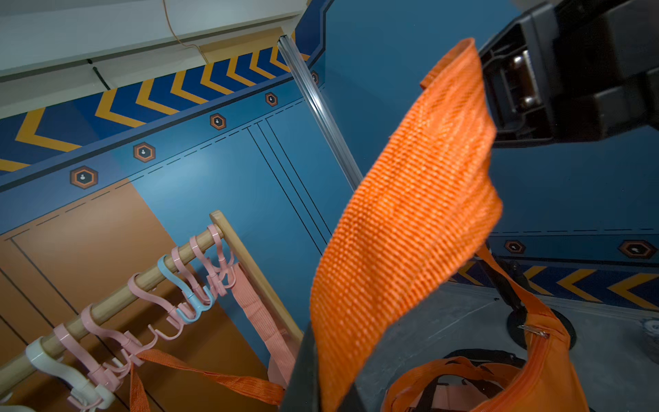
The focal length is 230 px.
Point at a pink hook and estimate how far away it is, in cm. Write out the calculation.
Pixel: (179, 265)
Opposite edges: (172, 249), (205, 304)
Span in pixels = √((205 − 172)² + (304 − 249)²) = 64 px
Physical span ≈ 10.2 cm
Depth = focal length × physical span ÷ span in pixels = 230 × 10.2 ÷ 64 = 36.7 cm
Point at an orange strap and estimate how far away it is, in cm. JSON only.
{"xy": [422, 213], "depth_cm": 6.5}
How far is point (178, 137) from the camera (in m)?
0.597
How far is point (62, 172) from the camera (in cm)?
47.2
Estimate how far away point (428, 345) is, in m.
0.635
